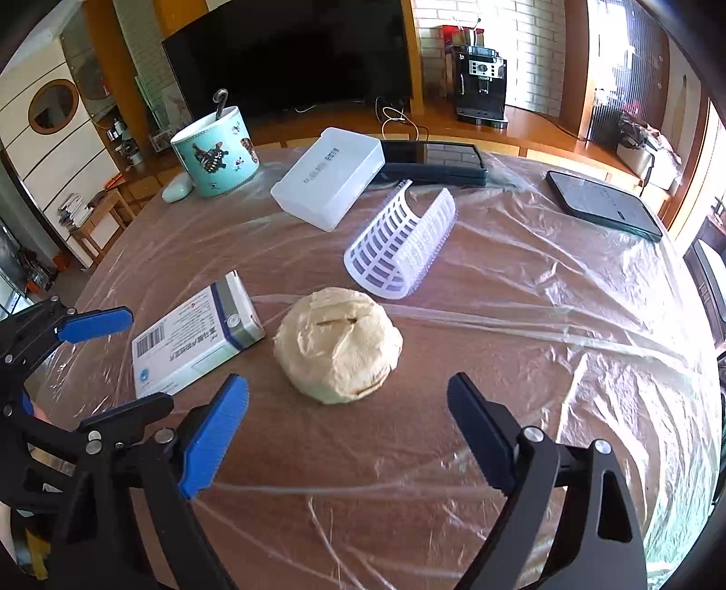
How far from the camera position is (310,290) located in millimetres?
167

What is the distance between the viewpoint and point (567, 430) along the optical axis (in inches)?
3.72

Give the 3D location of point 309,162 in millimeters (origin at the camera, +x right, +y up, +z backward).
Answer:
(-31, 107, -191)

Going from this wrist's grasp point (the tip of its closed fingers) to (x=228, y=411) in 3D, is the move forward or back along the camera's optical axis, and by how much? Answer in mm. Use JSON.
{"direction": "back", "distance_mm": 37}

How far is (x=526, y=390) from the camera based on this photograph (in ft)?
0.37

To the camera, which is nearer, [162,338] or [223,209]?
[162,338]

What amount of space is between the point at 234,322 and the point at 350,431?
0.08 m

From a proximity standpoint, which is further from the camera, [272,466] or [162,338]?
[162,338]

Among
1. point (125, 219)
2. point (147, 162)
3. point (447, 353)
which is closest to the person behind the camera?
point (447, 353)

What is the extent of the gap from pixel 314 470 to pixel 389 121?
1193 mm

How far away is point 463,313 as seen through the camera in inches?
5.55

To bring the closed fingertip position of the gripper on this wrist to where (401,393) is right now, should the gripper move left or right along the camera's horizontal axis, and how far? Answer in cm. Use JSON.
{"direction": "right", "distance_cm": 2.3}

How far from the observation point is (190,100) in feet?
3.46

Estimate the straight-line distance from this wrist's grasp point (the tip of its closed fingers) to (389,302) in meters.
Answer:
0.05

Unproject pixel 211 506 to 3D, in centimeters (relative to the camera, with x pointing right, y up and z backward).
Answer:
(-7.1, -10.3, -10.1)

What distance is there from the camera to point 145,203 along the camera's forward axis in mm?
1645

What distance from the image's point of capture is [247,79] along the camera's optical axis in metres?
0.97

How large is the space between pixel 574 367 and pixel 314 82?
1399mm

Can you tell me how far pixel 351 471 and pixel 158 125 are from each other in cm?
258.5

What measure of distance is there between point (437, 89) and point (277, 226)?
4.899ft

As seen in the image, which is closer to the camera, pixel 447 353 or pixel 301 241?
pixel 447 353

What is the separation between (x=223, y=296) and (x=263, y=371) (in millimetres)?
52

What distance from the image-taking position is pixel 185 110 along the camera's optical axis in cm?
137.6

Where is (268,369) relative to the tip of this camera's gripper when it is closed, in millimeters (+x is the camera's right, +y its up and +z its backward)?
(-44, 2, -13)

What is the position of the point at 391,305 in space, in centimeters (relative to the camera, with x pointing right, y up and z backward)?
(2.3, 0.0, -15.1)

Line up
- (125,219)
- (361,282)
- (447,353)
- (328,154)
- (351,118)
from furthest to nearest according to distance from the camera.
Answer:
(125,219) > (351,118) > (328,154) > (361,282) > (447,353)

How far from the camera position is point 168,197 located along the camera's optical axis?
0.28 metres
